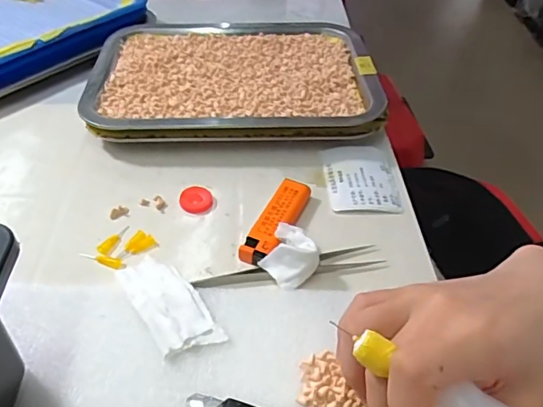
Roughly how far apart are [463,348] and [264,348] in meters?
0.116

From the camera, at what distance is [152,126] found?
38.5 cm

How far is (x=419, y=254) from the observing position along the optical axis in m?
0.340

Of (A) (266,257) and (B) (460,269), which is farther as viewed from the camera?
(B) (460,269)

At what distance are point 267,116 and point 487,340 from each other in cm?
25.4

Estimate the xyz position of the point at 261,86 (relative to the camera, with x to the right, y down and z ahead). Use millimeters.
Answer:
(-9, -107, 439)

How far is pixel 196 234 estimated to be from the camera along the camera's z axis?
13.64 inches

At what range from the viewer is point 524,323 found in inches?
8.86

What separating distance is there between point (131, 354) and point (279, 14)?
0.538 meters

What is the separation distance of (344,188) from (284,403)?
0.181 metres

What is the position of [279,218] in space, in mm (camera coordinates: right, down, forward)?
(5, 11, 345)

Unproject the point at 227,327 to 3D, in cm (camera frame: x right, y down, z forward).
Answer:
(-2.6, 7.4, 28.7)

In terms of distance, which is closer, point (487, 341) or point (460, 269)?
point (487, 341)

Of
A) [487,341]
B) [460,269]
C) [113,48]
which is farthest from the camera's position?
[460,269]

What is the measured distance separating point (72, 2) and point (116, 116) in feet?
0.922

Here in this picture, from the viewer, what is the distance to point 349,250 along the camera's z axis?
1.112ft

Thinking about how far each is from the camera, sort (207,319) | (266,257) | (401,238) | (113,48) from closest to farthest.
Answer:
1. (207,319)
2. (266,257)
3. (401,238)
4. (113,48)

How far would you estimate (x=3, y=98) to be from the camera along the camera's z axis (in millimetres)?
438

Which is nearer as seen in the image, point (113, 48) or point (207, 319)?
point (207, 319)

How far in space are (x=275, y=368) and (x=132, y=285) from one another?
0.105 m

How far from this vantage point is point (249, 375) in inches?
10.52

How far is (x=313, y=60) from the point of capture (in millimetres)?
477

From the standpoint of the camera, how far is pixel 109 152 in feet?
1.334
